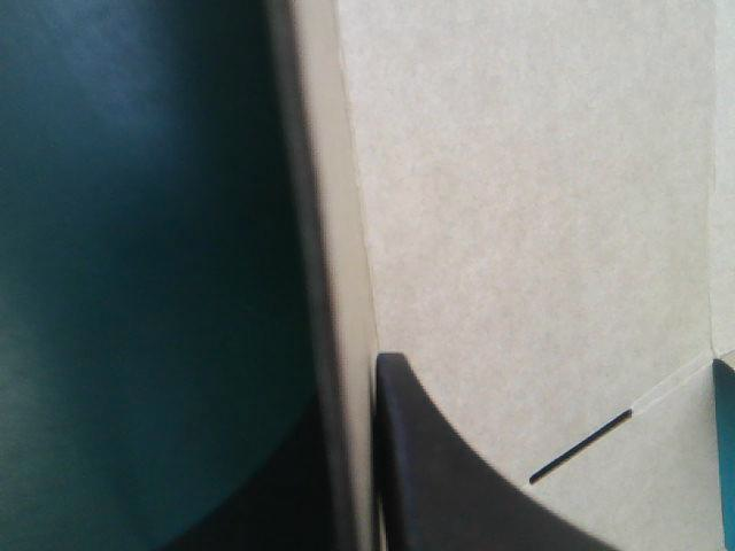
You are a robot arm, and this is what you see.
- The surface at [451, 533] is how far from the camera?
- Around 2.4 in.
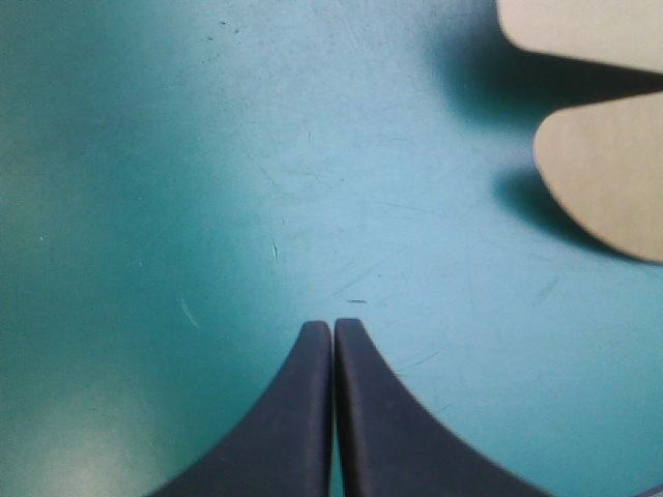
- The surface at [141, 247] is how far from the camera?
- Around 10.6 in.
